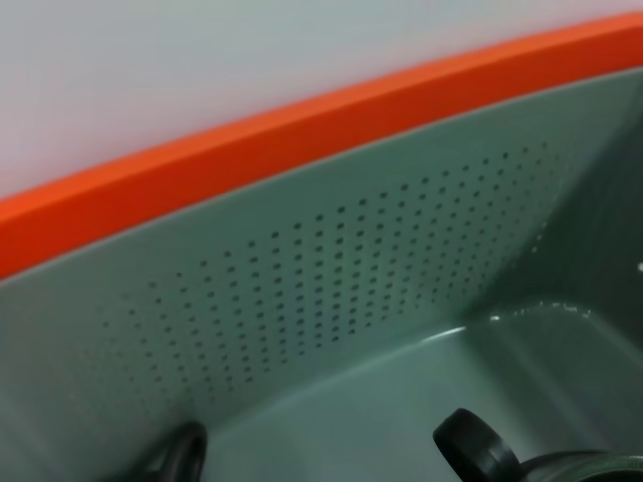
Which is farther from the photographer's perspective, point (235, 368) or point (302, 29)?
point (235, 368)

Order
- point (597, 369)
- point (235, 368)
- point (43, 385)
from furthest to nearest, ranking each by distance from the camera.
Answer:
point (597, 369) > point (235, 368) > point (43, 385)

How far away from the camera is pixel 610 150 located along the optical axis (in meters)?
0.295

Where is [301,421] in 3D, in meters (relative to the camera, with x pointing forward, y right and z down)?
(0.331, -0.007, 0.095)

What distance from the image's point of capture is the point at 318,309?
293 mm

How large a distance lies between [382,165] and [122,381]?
13.8 centimetres

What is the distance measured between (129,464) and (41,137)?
177 millimetres

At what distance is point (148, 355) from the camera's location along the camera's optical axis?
25.3 cm

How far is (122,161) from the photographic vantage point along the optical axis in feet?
0.626

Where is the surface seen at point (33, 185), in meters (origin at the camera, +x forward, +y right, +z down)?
(0.207, -0.094, -0.020)

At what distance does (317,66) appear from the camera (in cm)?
21.9

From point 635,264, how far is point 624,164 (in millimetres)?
64

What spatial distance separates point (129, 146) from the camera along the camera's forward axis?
21.2cm

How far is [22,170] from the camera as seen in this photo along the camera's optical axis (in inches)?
7.98

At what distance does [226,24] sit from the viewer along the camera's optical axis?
196 mm

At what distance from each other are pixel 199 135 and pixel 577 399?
25.6cm

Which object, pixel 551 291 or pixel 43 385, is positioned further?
pixel 551 291

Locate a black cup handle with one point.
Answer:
(472, 446)
